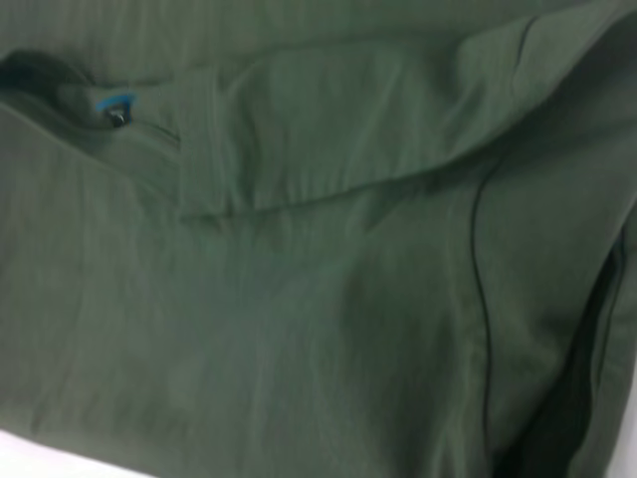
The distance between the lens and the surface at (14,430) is 39 cm.
